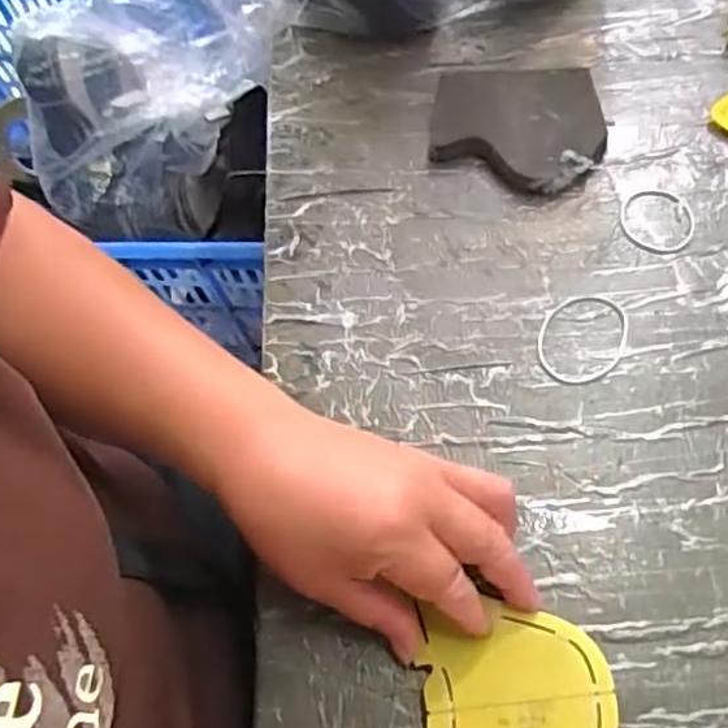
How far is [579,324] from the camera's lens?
1.356 ft

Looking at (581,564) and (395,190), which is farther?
(395,190)

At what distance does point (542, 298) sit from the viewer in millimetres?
425

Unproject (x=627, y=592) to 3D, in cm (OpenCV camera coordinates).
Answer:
(12.7, 11.0, 34.3)

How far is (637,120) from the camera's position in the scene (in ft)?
1.55

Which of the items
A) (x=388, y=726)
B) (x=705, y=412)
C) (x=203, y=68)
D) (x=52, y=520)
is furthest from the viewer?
(x=203, y=68)

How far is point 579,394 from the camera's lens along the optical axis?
39.2 cm

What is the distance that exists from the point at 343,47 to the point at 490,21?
0.11 m

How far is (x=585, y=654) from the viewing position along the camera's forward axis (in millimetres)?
327

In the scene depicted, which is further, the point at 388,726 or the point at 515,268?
the point at 515,268

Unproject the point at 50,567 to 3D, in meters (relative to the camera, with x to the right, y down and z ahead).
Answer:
(-0.107, 0.070, 0.264)

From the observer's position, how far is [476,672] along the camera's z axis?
331mm

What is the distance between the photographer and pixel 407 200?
18.31 inches

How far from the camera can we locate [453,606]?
1.020 feet

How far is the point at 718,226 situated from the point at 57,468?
37.8 cm

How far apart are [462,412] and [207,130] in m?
0.60

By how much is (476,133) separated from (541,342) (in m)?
0.15

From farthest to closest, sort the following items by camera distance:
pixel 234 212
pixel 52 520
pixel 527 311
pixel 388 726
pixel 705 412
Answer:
pixel 234 212
pixel 527 311
pixel 705 412
pixel 388 726
pixel 52 520

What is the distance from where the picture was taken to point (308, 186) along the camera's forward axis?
0.48 metres

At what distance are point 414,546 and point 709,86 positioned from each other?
381mm

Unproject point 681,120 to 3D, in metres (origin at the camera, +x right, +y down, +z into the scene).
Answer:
(0.208, -0.159, 0.468)

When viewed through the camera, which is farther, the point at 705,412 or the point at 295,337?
the point at 295,337

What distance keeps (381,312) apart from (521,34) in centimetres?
24.7
